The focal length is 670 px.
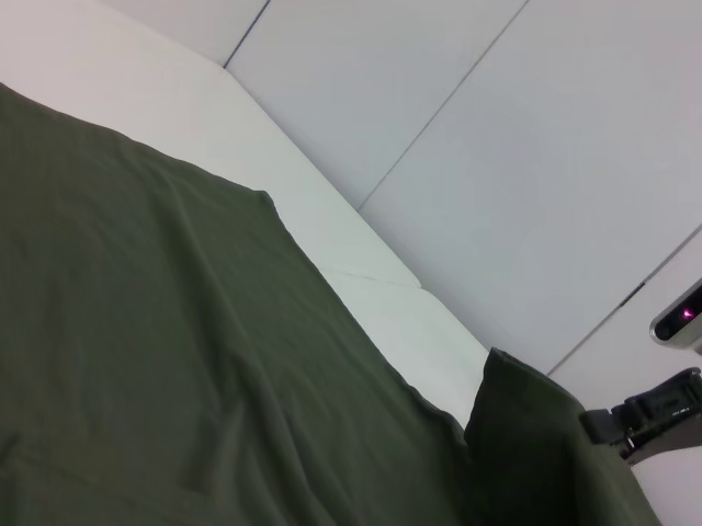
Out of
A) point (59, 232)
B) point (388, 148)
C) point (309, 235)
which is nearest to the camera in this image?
point (59, 232)

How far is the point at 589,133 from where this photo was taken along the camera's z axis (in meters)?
0.892

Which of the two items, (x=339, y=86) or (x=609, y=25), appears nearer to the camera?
(x=609, y=25)

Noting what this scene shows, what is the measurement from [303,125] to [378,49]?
17.6 centimetres

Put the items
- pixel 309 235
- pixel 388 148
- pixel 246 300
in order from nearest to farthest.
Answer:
1. pixel 246 300
2. pixel 309 235
3. pixel 388 148

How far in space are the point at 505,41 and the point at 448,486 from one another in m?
0.682

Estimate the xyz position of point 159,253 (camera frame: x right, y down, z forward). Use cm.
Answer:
(-13.6, -1.0, 49.6)

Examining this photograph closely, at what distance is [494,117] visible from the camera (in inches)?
37.80

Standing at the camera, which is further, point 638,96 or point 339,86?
point 339,86

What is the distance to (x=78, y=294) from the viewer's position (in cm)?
39.2

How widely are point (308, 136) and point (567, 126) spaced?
0.421 meters

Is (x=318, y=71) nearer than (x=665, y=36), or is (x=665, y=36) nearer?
(x=665, y=36)

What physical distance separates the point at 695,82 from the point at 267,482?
0.749 meters

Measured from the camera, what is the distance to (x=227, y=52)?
3.884 ft

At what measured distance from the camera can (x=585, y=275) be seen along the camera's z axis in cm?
88.5

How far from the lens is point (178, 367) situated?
0.403 meters

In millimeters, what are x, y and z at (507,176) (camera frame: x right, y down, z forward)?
(231, -128, 946)

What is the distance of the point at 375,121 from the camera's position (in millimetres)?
1058

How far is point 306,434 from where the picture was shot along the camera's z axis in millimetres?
435

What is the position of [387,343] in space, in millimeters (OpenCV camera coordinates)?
(46, 78, 681)

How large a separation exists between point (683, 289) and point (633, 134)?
0.680 feet

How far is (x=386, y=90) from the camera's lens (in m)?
1.050

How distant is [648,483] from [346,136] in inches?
25.93
